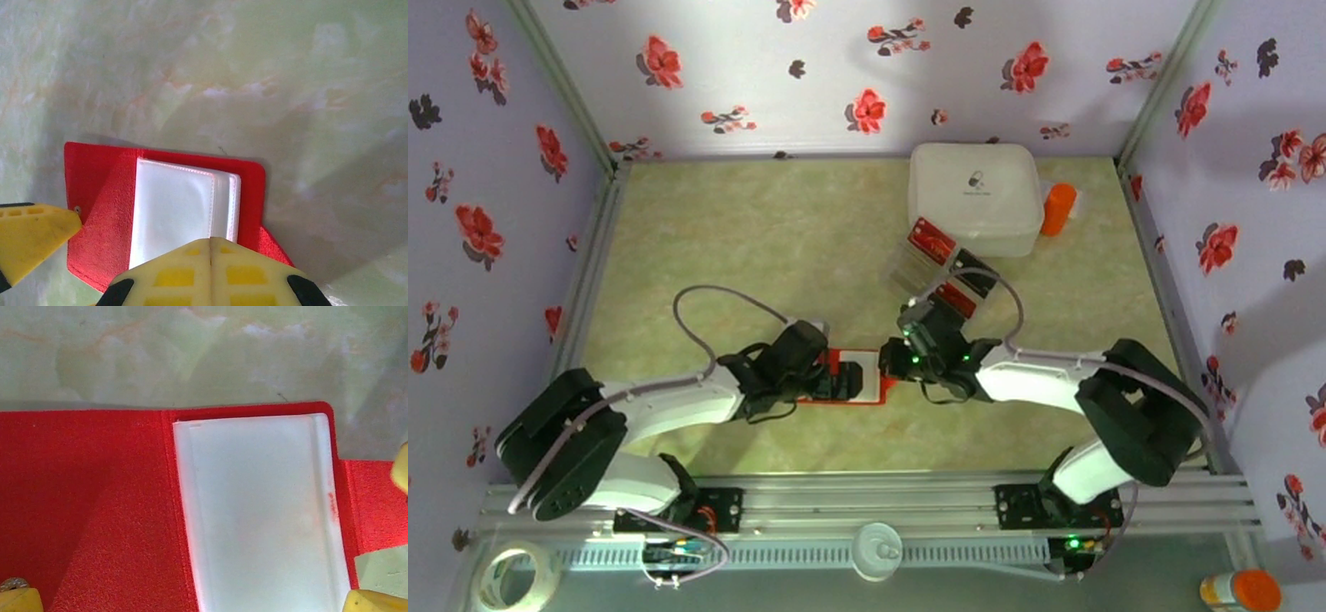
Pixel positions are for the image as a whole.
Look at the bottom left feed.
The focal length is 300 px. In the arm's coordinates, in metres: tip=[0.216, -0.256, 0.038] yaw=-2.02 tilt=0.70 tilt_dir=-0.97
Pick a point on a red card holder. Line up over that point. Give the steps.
Red card holder: pixel (57, 522)
Where the gripper would land: (167, 573)
Gap right in the picture ≈ -0.040 m
Gap up in the picture ≈ 0.018 m
Picture right, in the arm's axes = (cos(yaw), sin(yaw)) = (cos(-2.02), sin(-2.02)) = (-0.434, -0.901)
Picture up, in the arm's axes = (-sin(yaw), cos(yaw)) = (0.901, -0.434)
Move = gap right * picture right + gap up * picture up = -0.040 * (-0.434, -0.901) + 0.018 * (0.901, -0.434) = (0.034, 0.028) m
Target = tip + move = (0.216, -0.256) + (0.034, 0.028) = (0.250, -0.228) m
Distance to move = sqrt(0.034^2 + 0.028^2) = 0.044 m
Lined up before the move (within 0.02 m)? 0.044 >= 0.02, so no
